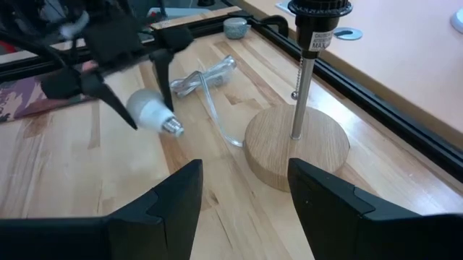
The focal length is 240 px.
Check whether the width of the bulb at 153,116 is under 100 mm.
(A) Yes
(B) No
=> (A) Yes
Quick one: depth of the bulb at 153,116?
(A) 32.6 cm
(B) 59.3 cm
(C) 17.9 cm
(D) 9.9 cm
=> (A) 32.6 cm
